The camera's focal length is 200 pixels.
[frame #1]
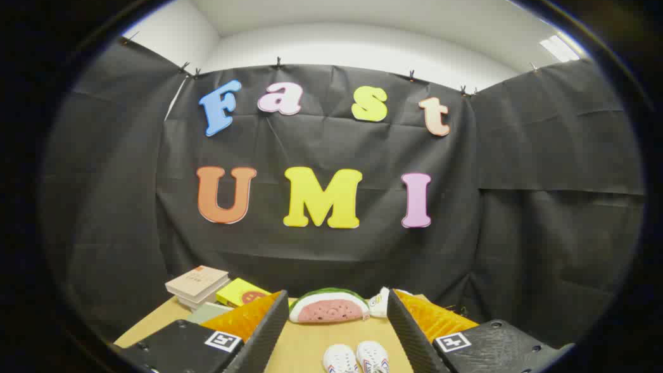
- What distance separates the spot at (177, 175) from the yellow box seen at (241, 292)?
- 0.748 m
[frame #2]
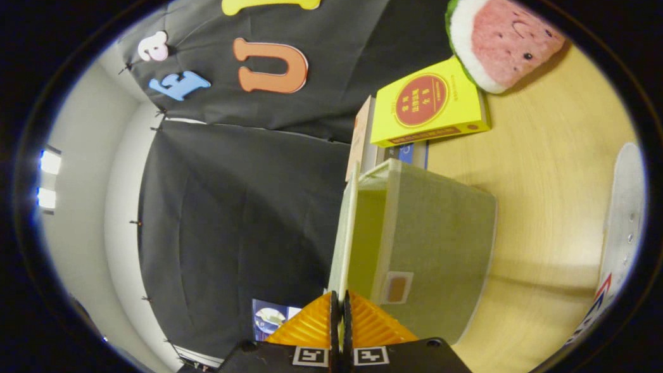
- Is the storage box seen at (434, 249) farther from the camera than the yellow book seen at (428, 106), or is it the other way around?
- The yellow book
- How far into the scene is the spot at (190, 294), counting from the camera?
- 0.903 m
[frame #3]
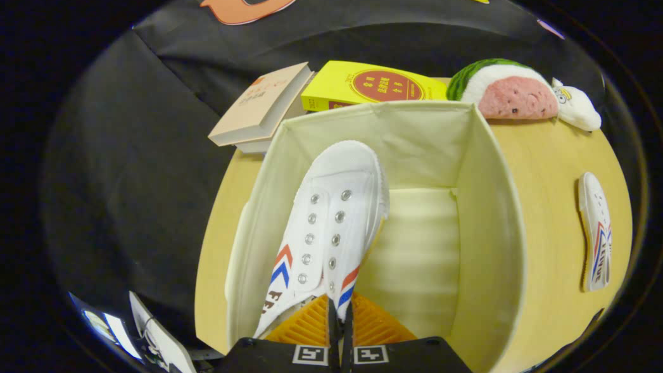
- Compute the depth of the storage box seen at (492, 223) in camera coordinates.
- 0.118 m
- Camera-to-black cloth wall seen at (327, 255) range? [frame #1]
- 0.886 m
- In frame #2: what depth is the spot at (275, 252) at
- 1.000 m
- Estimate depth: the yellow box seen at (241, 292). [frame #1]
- 0.590 m
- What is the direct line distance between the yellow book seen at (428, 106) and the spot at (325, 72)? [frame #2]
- 0.432 m
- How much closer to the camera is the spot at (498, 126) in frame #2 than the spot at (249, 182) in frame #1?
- 0.663 m
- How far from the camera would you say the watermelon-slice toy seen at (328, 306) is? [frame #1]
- 0.568 m
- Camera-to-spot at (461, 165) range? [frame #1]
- 0.990 m
